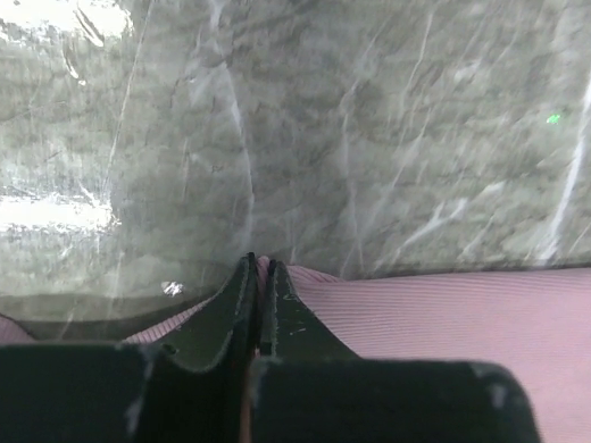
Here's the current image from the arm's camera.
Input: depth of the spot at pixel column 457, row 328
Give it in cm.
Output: 18.4cm
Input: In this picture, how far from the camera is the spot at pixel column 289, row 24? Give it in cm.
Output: 12.5cm
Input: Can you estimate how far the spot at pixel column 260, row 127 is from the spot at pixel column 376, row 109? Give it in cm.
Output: 3.7cm
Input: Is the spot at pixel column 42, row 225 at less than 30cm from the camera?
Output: yes
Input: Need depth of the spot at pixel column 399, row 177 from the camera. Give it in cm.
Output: 15.3cm
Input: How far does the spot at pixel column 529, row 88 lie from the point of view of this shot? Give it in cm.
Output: 15.1cm
